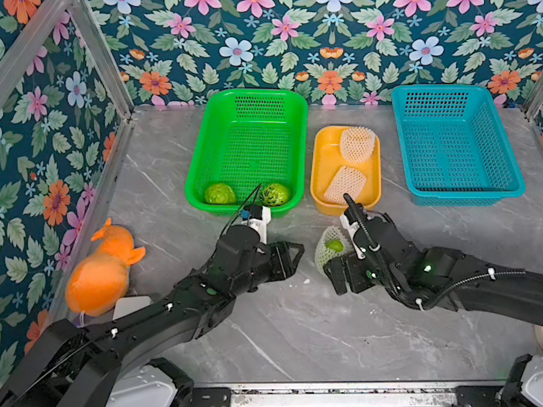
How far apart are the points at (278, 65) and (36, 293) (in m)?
0.77
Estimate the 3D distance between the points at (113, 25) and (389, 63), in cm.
72.0
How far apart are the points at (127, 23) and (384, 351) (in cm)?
95.0
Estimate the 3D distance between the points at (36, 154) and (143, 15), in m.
0.40
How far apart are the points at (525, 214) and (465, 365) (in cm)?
39.6
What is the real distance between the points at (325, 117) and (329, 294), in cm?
51.3
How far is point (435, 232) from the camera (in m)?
0.98
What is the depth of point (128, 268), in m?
0.90
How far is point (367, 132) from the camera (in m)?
1.07
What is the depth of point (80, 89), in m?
1.05
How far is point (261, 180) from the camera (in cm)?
106.3
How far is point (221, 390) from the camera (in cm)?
77.3
